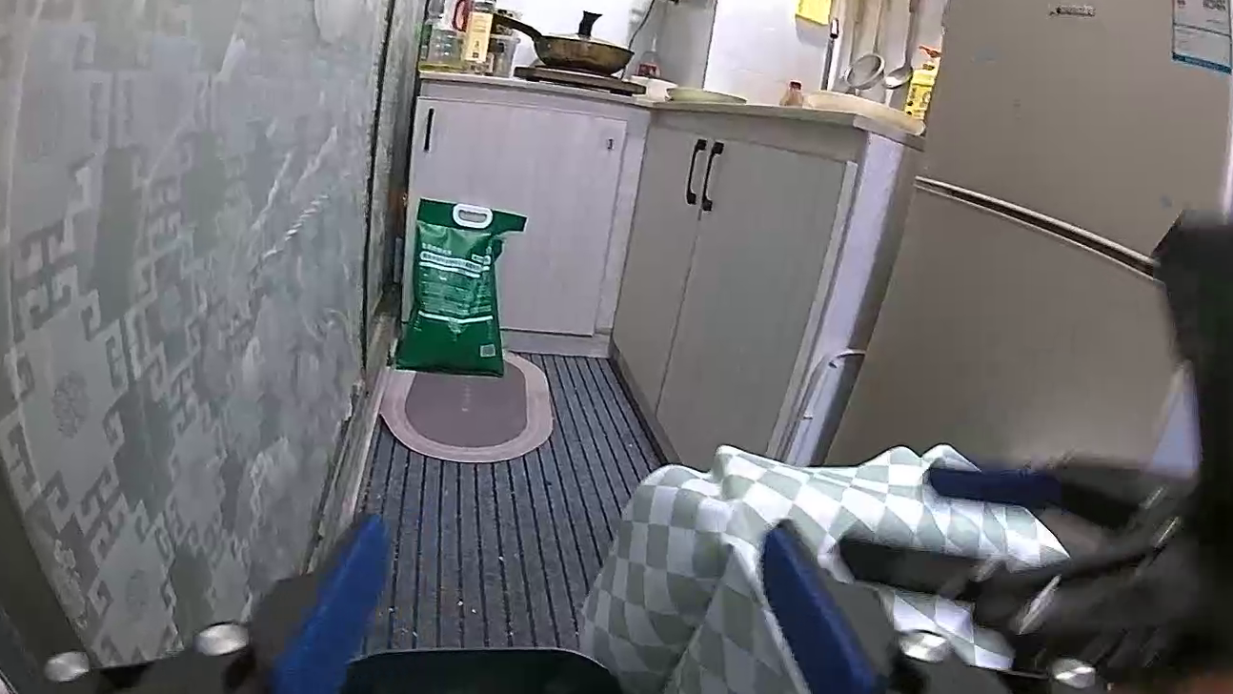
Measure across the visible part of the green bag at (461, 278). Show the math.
True size ≈ 42.0 cm
Opposite edges: (448, 372), (472, 206)
Apparent size = √((472 − 448)² + (372 − 206)²) = 168 px
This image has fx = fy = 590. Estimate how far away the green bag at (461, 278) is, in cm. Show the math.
Depth = focal length × true size ÷ apparent size = 590 × 42.0 ÷ 168 = 147.5 cm
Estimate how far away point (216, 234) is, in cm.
33.3
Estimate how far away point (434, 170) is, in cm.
137.7
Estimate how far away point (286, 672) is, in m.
0.07
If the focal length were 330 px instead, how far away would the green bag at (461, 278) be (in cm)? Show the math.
Depth = focal length × true size ÷ apparent size = 330 × 42.0 ÷ 168 = 82.5 cm
